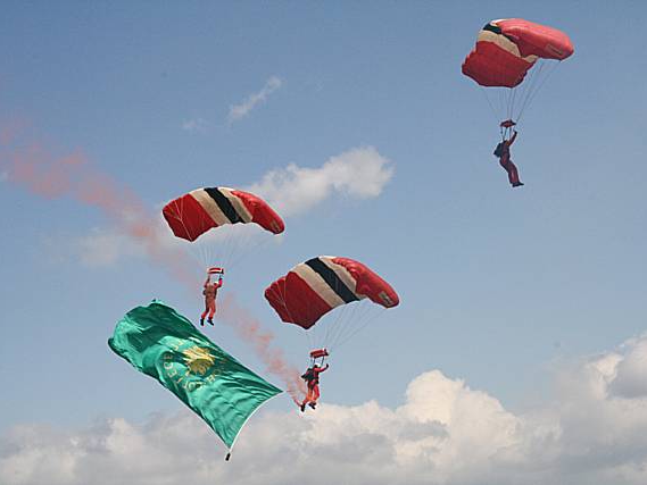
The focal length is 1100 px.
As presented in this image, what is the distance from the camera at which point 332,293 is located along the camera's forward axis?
108 feet

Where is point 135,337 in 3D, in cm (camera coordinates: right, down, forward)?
(-552, 281, 3232)

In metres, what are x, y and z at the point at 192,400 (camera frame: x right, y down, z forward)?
(-3.66, 4.43, 30.75)

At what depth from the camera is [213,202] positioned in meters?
33.9

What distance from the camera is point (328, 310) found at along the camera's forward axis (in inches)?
1305

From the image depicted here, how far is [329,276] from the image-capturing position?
32.7 metres

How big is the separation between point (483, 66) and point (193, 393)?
46.2ft

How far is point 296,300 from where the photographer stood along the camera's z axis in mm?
33344

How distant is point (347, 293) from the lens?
32.7 m

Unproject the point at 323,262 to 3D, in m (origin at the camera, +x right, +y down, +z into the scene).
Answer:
(0.00, 0.61, 32.84)

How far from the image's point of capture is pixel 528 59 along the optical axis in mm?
34934

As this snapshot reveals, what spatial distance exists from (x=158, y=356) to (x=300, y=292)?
4.65 metres

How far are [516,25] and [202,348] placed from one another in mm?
13982

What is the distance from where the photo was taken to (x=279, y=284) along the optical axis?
3366 centimetres

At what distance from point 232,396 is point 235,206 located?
6.09 m

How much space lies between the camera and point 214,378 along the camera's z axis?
31564 millimetres

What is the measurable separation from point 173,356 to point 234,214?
192 inches

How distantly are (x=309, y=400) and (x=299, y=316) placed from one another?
287cm
